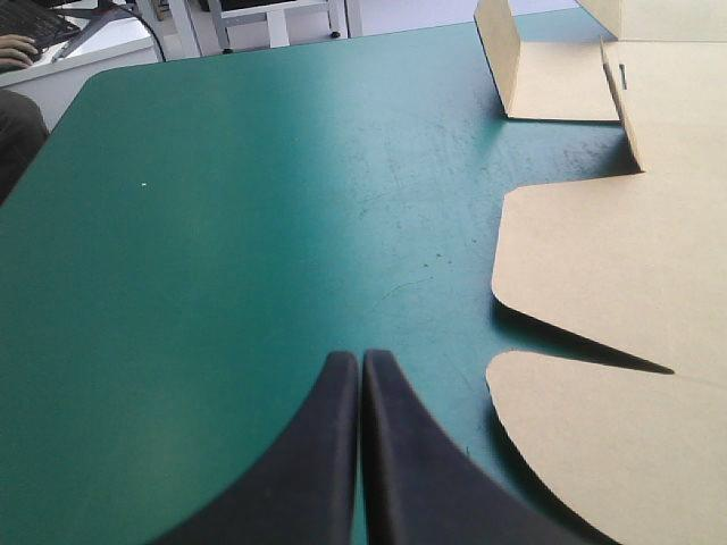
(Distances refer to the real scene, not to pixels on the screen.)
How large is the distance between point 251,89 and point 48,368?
382 mm

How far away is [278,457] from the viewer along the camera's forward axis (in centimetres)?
7.7

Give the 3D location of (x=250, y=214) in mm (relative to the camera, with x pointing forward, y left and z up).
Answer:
(457, 88, 25)

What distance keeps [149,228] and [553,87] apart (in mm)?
401

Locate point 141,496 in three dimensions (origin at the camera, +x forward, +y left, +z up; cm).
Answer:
(28.5, 10.9, -12.7)

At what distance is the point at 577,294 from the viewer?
35.1 centimetres

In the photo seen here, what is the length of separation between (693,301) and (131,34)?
143.4 cm

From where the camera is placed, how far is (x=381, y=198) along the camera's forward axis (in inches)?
17.85

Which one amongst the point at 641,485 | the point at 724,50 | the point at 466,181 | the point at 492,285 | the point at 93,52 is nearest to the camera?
the point at 641,485

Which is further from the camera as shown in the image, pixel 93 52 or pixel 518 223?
pixel 93 52

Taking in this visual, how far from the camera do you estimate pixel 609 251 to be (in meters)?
0.376

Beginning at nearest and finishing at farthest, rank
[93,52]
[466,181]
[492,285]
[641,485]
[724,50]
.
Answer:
1. [641,485]
2. [492,285]
3. [466,181]
4. [724,50]
5. [93,52]

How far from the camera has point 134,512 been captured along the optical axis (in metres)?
0.280

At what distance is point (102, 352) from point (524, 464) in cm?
26.2

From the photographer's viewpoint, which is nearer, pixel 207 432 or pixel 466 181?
pixel 207 432

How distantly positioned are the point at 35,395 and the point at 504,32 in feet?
1.688

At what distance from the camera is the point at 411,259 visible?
0.394 meters

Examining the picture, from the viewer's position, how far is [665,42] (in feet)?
1.978

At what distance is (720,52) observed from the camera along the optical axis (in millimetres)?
572

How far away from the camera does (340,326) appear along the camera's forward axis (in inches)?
13.94

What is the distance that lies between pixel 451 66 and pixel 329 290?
1.163ft

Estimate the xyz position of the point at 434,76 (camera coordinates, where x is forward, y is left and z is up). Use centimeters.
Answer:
(60.8, -8.1, 18.2)

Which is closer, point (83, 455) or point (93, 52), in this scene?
point (83, 455)
